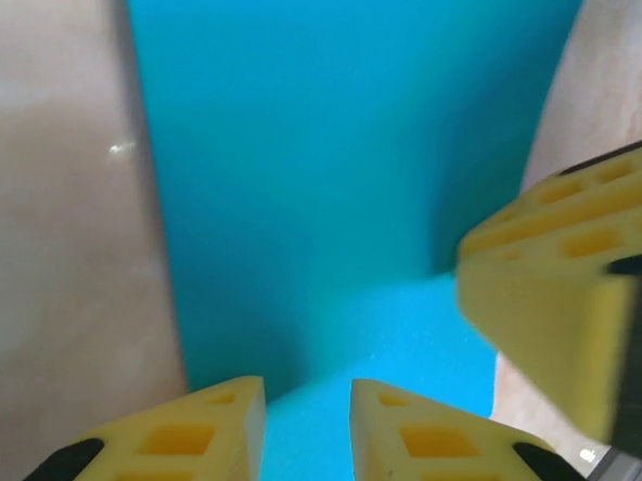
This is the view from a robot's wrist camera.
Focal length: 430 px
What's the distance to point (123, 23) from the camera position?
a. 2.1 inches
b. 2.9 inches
b

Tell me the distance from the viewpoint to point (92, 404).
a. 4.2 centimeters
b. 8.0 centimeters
b

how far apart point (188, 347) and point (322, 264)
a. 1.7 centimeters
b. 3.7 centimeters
b

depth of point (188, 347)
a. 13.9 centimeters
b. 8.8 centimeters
b

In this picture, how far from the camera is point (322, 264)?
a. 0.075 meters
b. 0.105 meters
b

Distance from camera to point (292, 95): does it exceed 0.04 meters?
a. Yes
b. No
a

